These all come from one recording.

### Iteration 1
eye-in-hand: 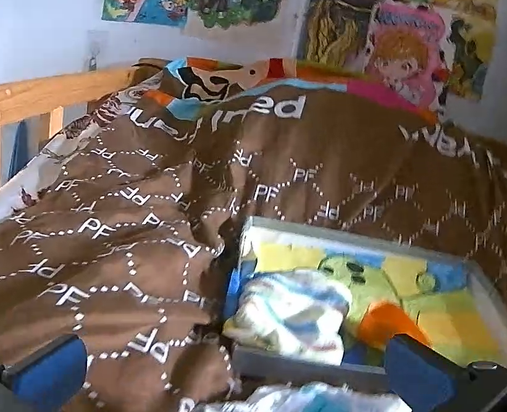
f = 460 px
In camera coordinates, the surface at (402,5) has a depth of 1.109 meters.
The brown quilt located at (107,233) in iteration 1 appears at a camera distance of 0.467 meters.
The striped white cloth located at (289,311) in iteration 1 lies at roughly 0.459 meters from the camera.

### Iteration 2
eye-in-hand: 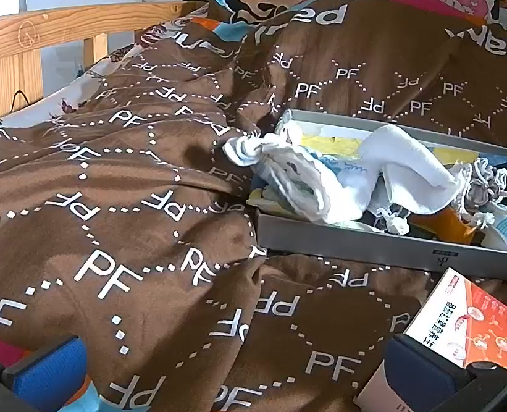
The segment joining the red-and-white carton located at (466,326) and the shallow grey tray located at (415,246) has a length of 0.122 meters.
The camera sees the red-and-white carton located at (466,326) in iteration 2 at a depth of 0.265 meters.
